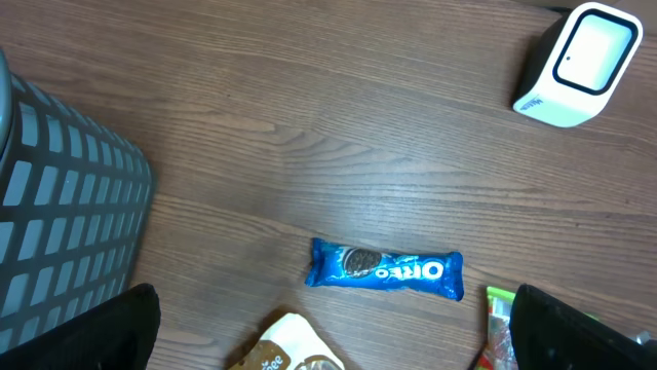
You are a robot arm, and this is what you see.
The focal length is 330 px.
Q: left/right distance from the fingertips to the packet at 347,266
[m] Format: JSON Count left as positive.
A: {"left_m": -0.020}
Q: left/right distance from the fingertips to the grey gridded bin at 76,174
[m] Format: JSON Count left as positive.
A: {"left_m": 0.184}
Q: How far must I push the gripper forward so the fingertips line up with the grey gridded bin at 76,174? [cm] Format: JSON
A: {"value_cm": 14.7}
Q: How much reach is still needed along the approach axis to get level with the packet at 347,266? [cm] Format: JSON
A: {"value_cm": 24.3}
